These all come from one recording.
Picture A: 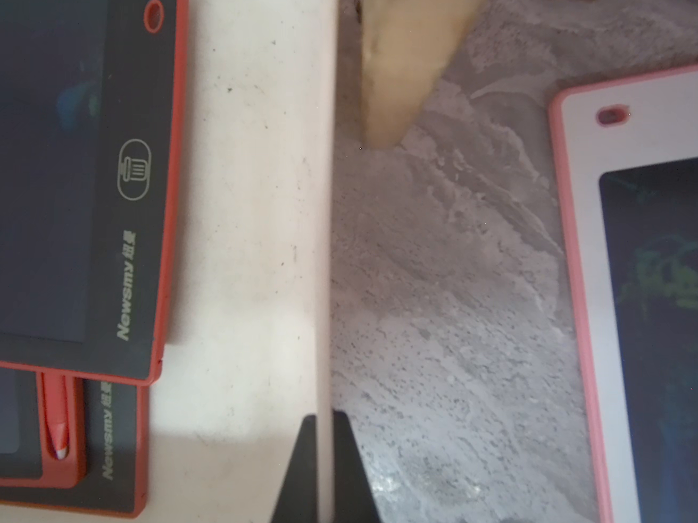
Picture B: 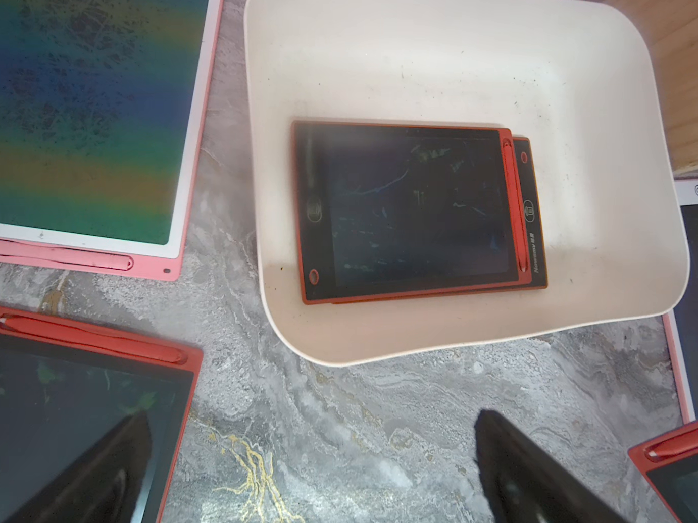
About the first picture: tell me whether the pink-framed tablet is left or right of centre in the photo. right
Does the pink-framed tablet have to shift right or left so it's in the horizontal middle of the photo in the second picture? right
